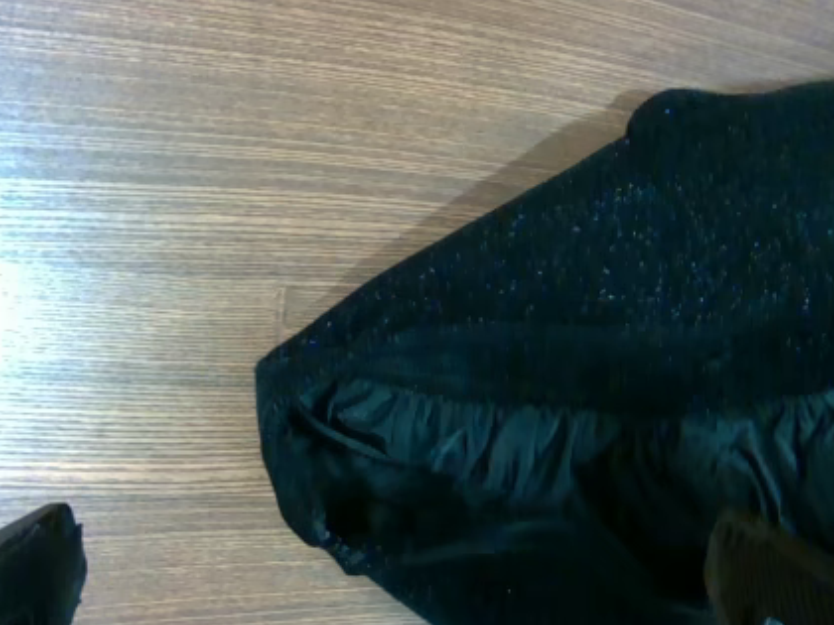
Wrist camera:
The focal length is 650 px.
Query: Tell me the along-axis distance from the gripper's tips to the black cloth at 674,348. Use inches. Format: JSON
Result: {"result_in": 8.0}
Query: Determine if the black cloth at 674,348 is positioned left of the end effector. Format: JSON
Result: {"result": false}
